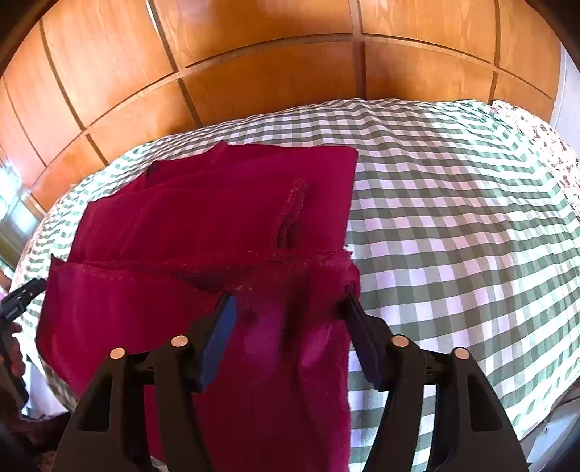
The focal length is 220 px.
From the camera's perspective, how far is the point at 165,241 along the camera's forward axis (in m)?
0.187

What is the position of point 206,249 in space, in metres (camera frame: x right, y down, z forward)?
(-0.067, 0.005, 0.172)

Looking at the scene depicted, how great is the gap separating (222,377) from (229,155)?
25.1cm

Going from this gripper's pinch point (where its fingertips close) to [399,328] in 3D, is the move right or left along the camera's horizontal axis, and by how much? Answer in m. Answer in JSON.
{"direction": "right", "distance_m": 0.076}

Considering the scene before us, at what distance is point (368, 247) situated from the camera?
0.598 ft

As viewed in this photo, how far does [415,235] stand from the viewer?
18.1 centimetres

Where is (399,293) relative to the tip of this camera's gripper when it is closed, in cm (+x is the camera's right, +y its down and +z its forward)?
(8.2, 0.1, 2.4)

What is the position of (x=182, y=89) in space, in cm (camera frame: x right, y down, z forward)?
(-25.2, -36.0, 38.7)

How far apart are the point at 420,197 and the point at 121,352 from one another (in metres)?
0.269

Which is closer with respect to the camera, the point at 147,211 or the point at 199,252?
the point at 199,252

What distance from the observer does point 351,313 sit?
0.102 m

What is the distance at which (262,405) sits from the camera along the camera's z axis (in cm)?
10.4

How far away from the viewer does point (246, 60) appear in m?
0.345

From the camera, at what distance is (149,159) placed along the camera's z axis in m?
0.390

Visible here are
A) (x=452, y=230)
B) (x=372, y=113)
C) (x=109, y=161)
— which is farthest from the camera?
(x=109, y=161)

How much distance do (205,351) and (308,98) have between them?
513 millimetres

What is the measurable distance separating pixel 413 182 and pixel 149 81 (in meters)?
0.590

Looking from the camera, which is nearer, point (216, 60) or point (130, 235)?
point (130, 235)

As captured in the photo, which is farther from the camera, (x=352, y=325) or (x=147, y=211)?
(x=147, y=211)

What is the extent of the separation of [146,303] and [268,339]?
108 millimetres

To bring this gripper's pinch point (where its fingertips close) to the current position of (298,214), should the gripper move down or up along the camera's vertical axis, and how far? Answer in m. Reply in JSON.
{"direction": "up", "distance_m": 0.061}

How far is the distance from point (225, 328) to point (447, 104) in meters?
0.573

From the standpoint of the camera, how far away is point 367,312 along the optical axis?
0.495 feet

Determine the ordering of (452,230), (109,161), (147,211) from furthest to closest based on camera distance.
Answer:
1. (109,161)
2. (147,211)
3. (452,230)

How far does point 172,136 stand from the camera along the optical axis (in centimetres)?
44.0

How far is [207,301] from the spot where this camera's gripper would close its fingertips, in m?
0.061

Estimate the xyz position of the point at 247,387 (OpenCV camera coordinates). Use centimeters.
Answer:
(-2.5, 8.3, 10.9)
